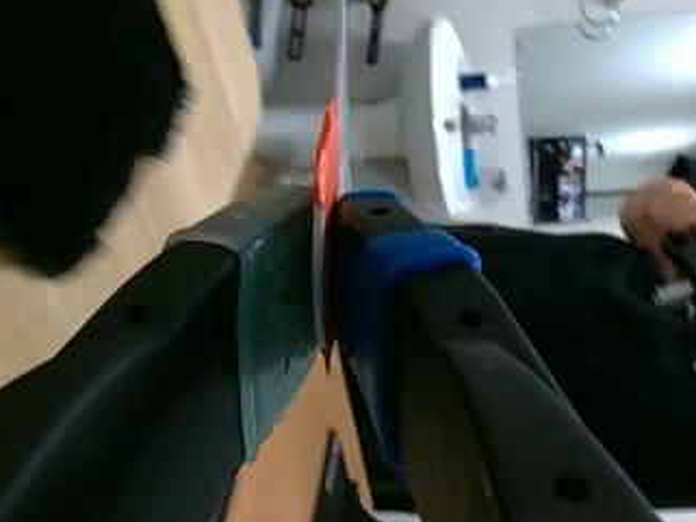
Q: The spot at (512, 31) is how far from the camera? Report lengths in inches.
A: The camera is 106.0 in from the spot at (512, 31).
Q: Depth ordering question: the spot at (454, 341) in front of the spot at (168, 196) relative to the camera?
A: yes
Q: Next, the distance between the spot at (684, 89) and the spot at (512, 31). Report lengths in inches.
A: 24.5 in
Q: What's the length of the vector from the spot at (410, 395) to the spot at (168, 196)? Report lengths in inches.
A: 15.8 in
